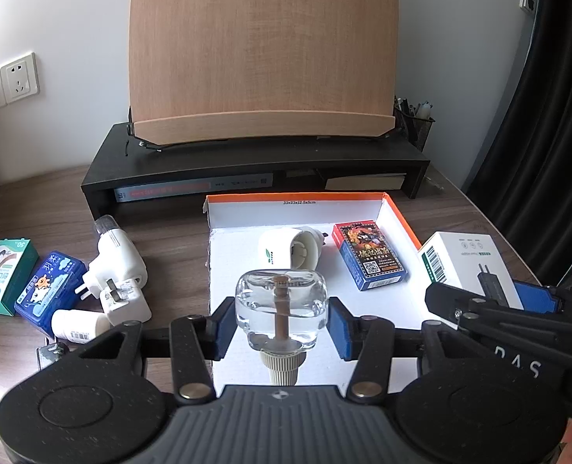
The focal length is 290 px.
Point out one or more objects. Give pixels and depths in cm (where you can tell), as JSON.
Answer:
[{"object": "green-and-white carton", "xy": [4, 275]}, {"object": "small white bottle", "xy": [76, 324], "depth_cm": 20.4}, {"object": "blue-and-red card pack", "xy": [369, 259], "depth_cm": 31.3}, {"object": "blue packet", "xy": [49, 287], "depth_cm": 22.3}, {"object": "dark wood-grain desk", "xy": [166, 224], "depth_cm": 35.4}]

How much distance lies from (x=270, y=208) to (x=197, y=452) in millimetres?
316

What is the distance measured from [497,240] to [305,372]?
0.398 metres

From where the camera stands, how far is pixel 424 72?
20.64 inches

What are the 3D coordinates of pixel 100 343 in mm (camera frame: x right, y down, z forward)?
(-59, 35, 75)

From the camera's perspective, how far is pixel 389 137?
442 mm

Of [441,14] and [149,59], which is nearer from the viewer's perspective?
[149,59]

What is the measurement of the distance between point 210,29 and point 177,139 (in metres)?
0.152

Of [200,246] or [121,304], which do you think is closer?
[121,304]

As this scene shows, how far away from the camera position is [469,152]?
2.394ft

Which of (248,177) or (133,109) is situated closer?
(133,109)

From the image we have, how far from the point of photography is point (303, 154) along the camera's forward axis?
366mm

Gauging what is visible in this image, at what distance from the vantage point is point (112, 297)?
0.723ft

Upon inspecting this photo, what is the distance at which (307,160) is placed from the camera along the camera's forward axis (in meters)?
0.355

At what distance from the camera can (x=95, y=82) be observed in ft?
1.224

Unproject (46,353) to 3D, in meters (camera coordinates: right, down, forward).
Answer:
(-0.221, 0.111, 0.182)

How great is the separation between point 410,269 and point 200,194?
30.0 centimetres

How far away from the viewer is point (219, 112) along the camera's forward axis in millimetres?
347
